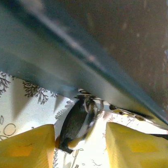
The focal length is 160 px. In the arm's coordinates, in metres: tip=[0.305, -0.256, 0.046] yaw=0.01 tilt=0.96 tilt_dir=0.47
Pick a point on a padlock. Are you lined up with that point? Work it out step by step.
Padlock: pixel (73, 125)
Where the gripper would land if lowered straight down: (80, 131)
Gap right in the image ≈ -0.004 m
Gap up in the image ≈ 0.005 m
Image right, in the arm's axes = (cos(yaw), sin(yaw)) = (cos(0.01), sin(0.01)) = (1.000, 0.010)
Image up, in the arm's axes = (-sin(yaw), cos(yaw)) = (-0.010, 1.000)
Move = gap right × image right + gap up × image up = -0.004 × (1.000, 0.010) + 0.005 × (-0.010, 1.000) = (-0.004, 0.005) m
Goal = tip + move = (0.305, -0.256) + (-0.004, 0.005) = (0.301, -0.251) m
Distance to move = √((-0.004)² + 0.005²) = 0.006 m
Lined up (within 0.02 m)? 0.006 < 0.02, so yes
